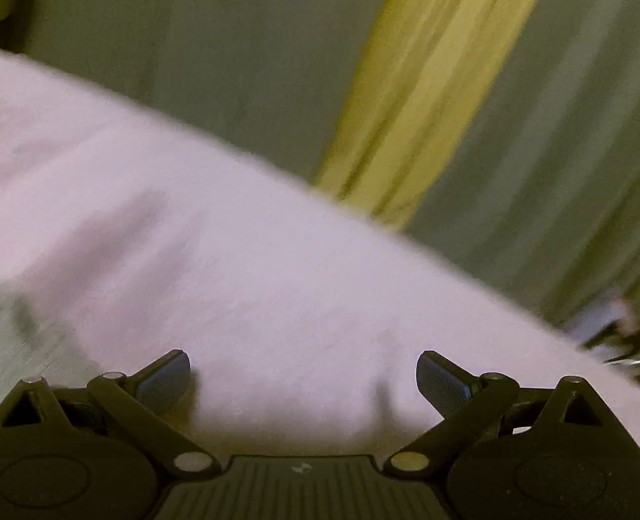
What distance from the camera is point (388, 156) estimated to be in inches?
36.19

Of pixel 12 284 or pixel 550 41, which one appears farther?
pixel 550 41

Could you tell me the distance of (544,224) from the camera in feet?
2.861

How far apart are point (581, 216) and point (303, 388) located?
0.988 metres

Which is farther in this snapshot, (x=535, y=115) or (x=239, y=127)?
(x=239, y=127)

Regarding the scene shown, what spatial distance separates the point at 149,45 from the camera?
34.28 inches

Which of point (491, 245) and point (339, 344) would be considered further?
point (491, 245)

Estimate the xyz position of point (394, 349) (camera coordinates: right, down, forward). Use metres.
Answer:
(0.043, 0.051, 0.203)

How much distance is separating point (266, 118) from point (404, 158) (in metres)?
0.385

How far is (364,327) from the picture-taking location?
8.13 inches

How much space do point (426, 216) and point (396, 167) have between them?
0.165 metres

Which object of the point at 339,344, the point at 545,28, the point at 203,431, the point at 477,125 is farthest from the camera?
the point at 477,125

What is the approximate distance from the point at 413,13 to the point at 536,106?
1.167ft

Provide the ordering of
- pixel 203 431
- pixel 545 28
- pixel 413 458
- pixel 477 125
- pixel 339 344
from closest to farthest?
pixel 413 458 < pixel 203 431 < pixel 339 344 < pixel 545 28 < pixel 477 125

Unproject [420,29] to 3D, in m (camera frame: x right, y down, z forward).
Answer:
(0.234, -0.528, 0.696)

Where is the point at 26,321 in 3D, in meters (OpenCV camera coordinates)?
(-0.138, 0.028, 0.130)

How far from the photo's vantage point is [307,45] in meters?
0.791

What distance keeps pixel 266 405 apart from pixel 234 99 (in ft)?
3.133

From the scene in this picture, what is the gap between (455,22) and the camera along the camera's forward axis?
661 millimetres

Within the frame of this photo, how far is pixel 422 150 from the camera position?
87.8 centimetres

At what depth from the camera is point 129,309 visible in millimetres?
159

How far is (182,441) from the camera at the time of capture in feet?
0.201

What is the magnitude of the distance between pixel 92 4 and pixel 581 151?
4.927ft
